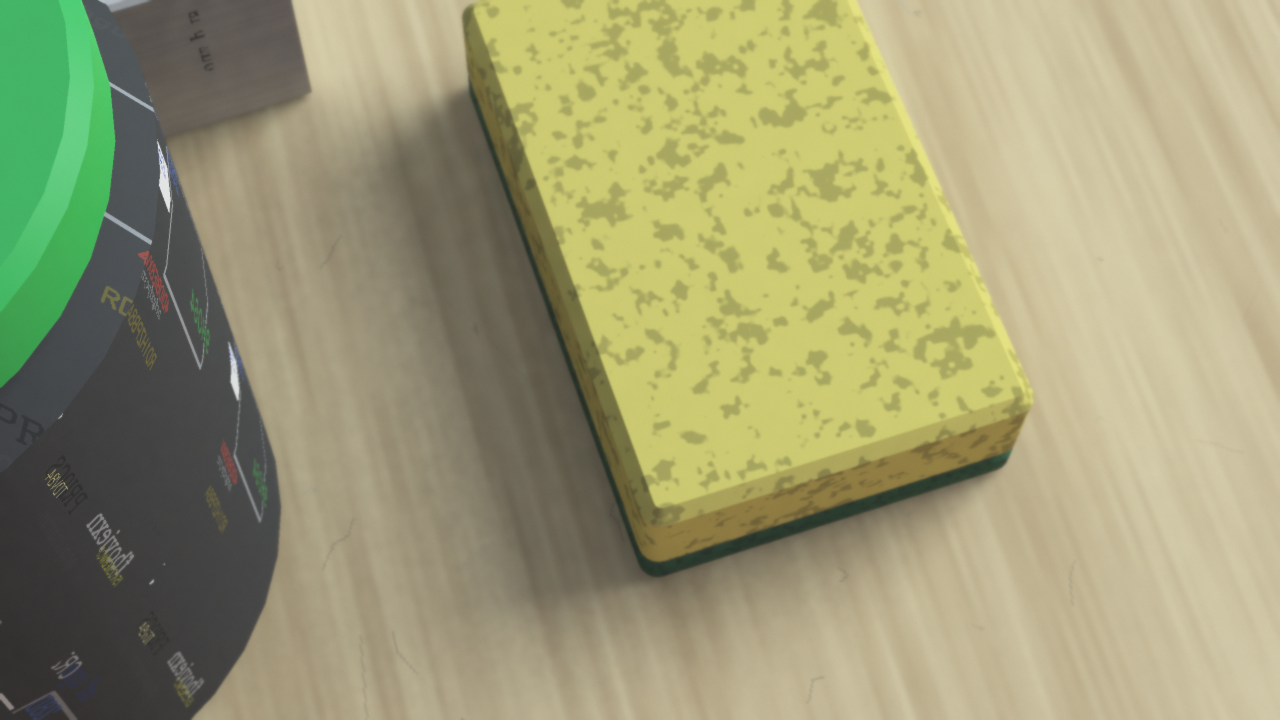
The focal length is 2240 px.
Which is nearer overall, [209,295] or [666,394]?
[209,295]

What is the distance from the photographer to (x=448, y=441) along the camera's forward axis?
349 millimetres

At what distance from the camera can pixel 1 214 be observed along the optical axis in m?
0.220

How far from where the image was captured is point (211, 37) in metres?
0.351

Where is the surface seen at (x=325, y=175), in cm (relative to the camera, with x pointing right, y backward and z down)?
(-5.2, -36.9, -3.0)

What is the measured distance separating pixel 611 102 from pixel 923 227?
52 millimetres

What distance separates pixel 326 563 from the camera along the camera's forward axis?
0.340 m

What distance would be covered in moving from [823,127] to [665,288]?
0.122 feet

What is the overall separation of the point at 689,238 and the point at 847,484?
0.144 feet

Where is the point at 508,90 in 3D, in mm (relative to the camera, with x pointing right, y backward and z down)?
(-20, -347, -42)

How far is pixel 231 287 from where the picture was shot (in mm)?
360

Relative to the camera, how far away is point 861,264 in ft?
1.100

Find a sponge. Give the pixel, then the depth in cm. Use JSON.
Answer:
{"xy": [741, 263], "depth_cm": 33.5}

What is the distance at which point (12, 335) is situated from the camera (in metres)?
0.222

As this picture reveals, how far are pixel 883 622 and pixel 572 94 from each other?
9.4cm

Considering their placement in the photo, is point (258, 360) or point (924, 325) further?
point (258, 360)

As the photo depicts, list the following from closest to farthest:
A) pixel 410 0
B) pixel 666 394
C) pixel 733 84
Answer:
pixel 666 394 < pixel 733 84 < pixel 410 0

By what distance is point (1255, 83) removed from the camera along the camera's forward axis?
379 millimetres
